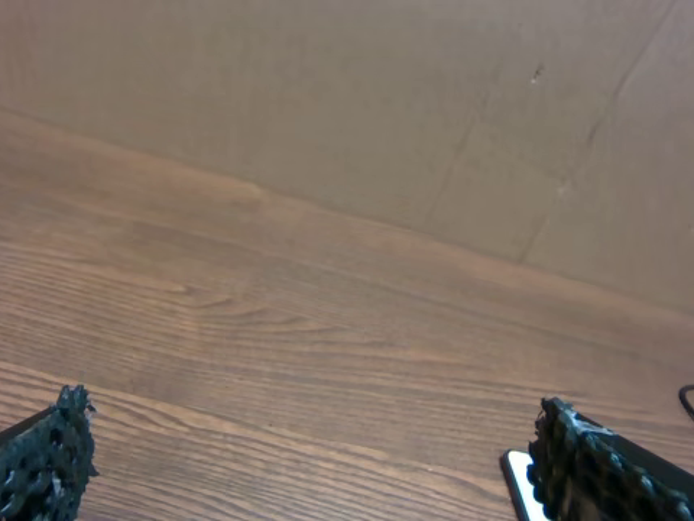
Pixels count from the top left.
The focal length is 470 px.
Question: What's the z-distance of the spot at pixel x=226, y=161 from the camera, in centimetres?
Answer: About 59.7cm.

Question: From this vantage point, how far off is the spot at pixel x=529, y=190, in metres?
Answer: About 0.622m.

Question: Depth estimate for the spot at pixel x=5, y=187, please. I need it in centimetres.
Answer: About 42.4cm.

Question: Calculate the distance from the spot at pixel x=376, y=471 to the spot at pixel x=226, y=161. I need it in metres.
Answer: About 0.435m.

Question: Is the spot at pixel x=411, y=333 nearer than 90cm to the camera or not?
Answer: Yes.

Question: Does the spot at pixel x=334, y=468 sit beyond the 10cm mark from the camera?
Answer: Yes.

